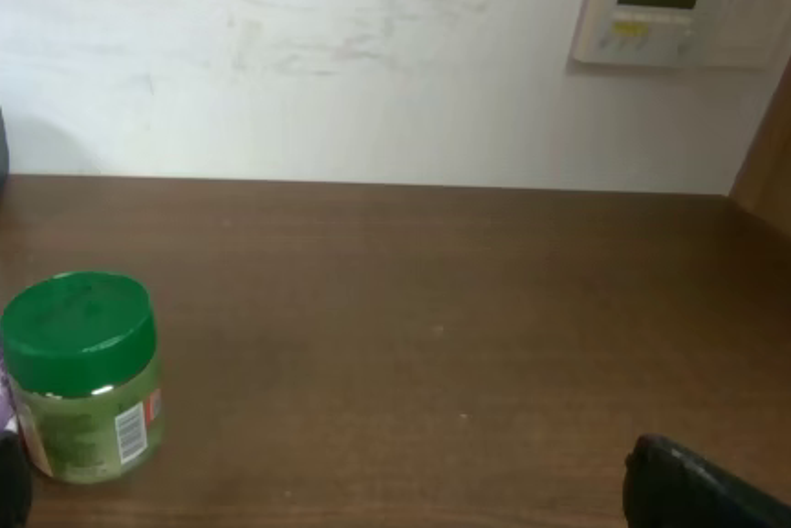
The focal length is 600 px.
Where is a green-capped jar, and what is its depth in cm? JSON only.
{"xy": [79, 319], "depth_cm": 26.6}
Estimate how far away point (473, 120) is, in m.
0.630
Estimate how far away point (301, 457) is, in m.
0.312
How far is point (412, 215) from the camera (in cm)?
58.7
